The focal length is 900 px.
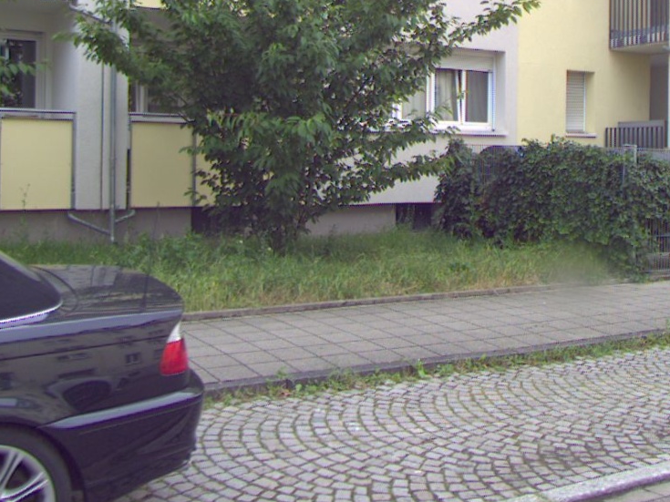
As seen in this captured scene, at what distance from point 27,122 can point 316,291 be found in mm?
5521

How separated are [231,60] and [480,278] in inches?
154

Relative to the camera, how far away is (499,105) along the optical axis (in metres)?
16.0

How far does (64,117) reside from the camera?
481 inches

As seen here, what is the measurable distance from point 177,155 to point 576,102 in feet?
27.0

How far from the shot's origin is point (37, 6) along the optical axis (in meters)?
13.4

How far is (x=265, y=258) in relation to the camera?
30.7ft

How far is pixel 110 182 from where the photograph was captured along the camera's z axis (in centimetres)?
1254

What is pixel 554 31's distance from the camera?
1647 centimetres

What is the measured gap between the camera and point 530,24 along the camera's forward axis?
16156 mm

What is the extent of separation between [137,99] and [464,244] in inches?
240

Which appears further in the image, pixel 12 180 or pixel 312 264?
pixel 12 180

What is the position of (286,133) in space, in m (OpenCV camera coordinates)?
(-0.49, -1.16, 9.12)

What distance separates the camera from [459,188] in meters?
13.0

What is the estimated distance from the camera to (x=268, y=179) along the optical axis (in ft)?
30.8

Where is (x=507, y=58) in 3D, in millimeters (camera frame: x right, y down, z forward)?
(3111, -3327, 15937)

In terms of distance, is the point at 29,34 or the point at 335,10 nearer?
the point at 335,10

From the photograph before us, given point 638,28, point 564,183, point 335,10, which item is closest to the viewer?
point 335,10

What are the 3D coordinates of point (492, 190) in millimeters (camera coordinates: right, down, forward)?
(2181, -801, 12386)

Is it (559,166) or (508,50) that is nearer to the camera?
(559,166)

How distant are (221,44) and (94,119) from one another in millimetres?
2938

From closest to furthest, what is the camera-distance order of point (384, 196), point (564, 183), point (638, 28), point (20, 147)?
point (564, 183), point (20, 147), point (384, 196), point (638, 28)

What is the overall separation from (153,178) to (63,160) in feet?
4.27
